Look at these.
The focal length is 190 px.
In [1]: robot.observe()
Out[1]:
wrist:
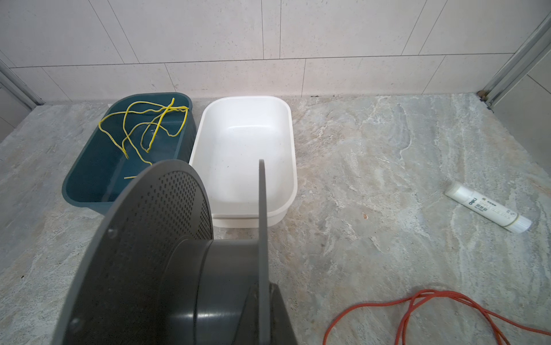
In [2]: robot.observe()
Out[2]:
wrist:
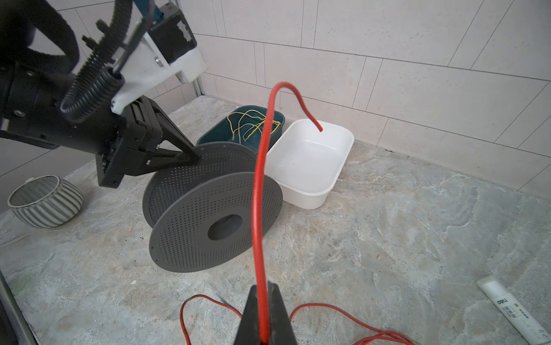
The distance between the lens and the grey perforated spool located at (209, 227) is 250 millimeters.
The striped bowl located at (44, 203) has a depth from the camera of 380 millimeters.
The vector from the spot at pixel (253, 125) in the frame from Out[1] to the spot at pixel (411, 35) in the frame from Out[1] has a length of 373 millimeters.
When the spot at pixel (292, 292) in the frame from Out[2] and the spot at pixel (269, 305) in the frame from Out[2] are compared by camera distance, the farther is the spot at pixel (292, 292) in the frame from Out[2].
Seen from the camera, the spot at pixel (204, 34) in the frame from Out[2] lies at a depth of 680 millimeters.
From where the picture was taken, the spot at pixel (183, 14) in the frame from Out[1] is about 387 millimeters away.
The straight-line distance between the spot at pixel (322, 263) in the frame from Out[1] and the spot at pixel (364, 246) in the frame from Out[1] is 70 millimeters.
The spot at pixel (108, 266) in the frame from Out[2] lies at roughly 367 millimeters from the camera.
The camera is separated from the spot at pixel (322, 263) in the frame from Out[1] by 278 millimeters.
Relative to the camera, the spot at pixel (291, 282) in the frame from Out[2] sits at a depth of 331 millimeters.
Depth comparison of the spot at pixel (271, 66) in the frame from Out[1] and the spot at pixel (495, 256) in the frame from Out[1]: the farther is the spot at pixel (271, 66) in the frame from Out[1].
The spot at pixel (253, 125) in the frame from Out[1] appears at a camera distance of 426 millimeters.
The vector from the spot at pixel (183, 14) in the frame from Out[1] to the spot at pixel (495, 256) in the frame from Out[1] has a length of 652 millimeters.
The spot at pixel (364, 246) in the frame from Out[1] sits 288 millimeters from the camera.
